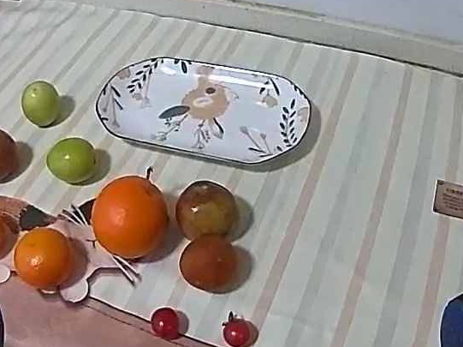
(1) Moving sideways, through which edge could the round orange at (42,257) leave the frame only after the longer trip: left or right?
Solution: right
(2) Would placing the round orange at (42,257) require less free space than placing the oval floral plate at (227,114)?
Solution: yes
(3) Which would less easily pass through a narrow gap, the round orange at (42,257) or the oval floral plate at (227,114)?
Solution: the oval floral plate
